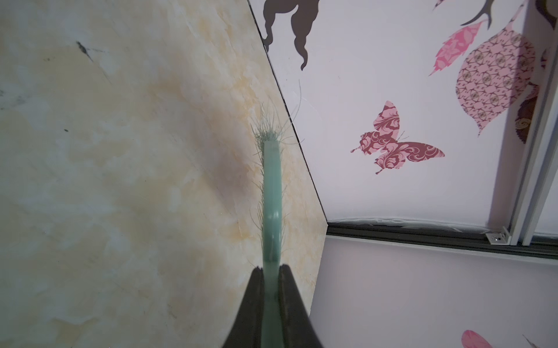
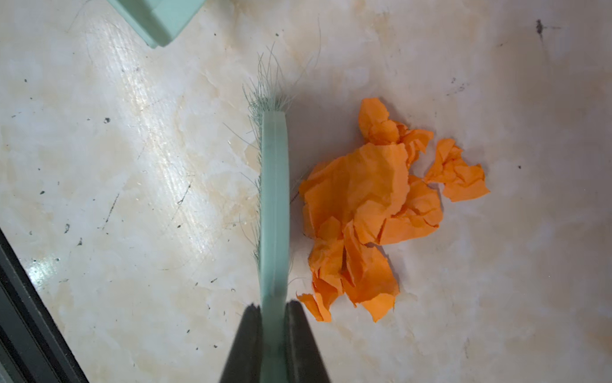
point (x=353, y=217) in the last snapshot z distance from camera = 21.7 centimeters
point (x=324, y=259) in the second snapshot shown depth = 22.6 centimeters
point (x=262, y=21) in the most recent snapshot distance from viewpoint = 18.1 centimeters
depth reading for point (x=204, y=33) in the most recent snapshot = 18.0 centimeters
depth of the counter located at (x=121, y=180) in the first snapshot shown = 16.9 centimeters
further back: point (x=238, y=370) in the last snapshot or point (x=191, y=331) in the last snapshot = Point (x=191, y=331) in the last snapshot
